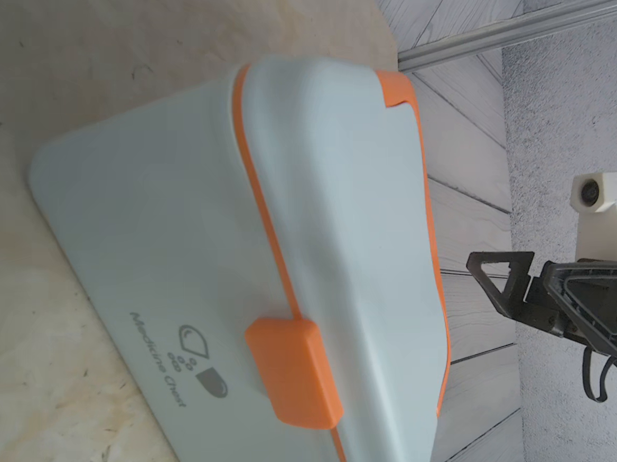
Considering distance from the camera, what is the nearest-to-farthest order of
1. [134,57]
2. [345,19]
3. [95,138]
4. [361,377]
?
[361,377]
[95,138]
[134,57]
[345,19]

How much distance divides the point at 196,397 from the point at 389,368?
0.11m

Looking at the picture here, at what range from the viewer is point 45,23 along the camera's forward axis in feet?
0.70

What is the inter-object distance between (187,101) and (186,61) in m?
0.17

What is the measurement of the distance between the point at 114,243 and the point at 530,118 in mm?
783

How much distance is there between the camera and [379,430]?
0.488 feet

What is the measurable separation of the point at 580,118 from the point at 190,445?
81.3cm

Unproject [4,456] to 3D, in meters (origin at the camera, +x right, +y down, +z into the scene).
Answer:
(-0.129, 0.093, 0.173)

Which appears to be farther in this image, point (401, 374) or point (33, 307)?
point (33, 307)

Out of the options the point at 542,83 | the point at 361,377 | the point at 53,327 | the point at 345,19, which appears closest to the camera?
the point at 361,377

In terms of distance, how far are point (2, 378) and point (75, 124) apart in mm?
119

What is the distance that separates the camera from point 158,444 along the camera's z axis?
229 millimetres

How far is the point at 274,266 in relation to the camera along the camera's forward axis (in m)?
0.14

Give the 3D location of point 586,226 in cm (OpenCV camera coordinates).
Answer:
(24.0, -0.5, 26.8)

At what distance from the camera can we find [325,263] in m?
0.14

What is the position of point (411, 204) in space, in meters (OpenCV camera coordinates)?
(0.062, -0.014, 0.204)

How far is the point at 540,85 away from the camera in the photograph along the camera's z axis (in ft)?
2.25

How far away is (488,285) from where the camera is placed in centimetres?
31.0

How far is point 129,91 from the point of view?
24.7cm

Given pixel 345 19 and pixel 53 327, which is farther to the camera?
pixel 345 19

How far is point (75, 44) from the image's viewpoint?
0.737ft

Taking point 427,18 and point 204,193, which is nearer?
point 204,193

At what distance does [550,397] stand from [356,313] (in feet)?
2.42
